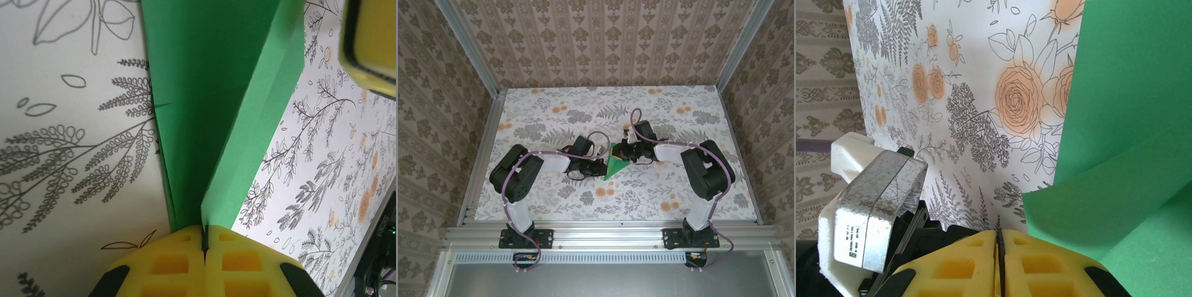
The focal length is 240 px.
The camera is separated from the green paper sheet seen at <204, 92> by 82 millimeters.
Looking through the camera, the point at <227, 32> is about 78 millimeters away.
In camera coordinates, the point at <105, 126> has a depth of 66 millimeters.
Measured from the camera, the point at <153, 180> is 79 millimeters away.
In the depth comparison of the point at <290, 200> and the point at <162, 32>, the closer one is the point at <162, 32>.
